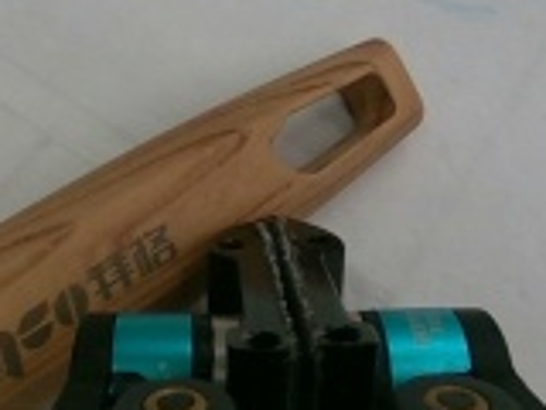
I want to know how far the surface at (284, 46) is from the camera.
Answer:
12.8 cm
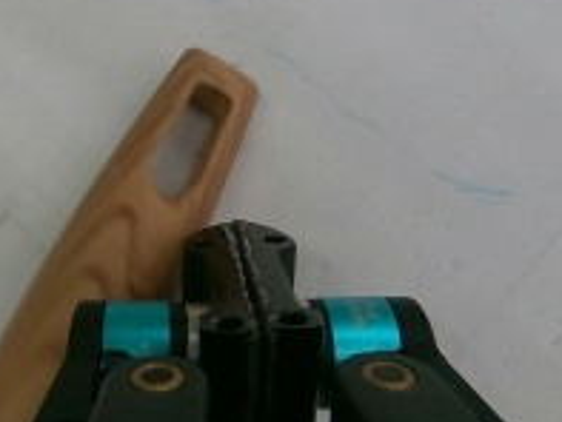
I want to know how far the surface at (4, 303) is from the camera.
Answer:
10.5 cm
